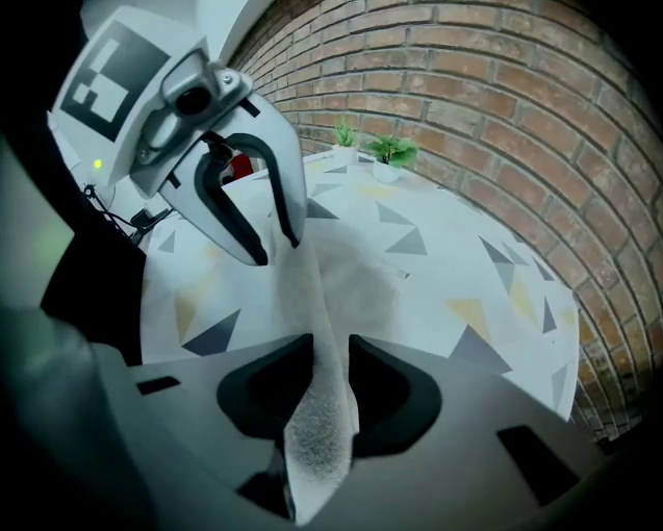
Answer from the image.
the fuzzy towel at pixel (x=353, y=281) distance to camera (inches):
7
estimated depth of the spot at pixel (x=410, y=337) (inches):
5
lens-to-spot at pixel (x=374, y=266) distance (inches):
7
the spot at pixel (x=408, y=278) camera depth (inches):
7
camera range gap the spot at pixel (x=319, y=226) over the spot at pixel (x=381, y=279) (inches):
2
